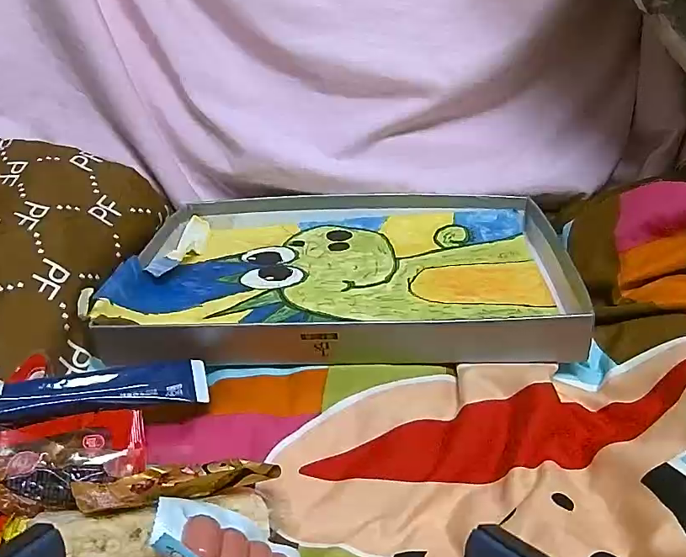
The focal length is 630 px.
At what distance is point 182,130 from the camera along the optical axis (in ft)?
2.109

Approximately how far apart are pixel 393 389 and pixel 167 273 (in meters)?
0.266

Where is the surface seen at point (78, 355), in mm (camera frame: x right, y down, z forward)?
(-207, 57, 456)

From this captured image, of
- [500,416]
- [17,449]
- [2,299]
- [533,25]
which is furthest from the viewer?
[533,25]

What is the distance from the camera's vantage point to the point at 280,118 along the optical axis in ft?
2.106

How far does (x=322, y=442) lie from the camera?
1.226 feet

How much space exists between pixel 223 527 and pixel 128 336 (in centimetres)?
18.8

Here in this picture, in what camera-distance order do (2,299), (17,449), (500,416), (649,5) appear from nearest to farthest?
(17,449) < (500,416) < (2,299) < (649,5)

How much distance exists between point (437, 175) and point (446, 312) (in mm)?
212

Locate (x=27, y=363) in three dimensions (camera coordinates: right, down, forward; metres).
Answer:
(-0.228, 0.057, 0.409)

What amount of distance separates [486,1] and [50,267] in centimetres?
52.2

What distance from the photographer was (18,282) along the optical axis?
0.453 m

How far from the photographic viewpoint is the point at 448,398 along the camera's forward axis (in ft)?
1.288

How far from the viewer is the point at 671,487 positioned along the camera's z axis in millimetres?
276

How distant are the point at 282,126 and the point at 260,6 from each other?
14.1cm

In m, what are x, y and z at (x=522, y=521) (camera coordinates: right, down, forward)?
(0.094, 0.120, 0.292)

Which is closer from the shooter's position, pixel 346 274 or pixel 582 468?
pixel 582 468

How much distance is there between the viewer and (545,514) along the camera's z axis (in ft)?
0.959

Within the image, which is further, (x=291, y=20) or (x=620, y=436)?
(x=291, y=20)

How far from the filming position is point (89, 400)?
0.364 m

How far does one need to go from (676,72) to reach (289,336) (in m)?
0.533

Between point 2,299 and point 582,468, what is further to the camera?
point 2,299

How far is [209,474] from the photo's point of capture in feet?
1.024
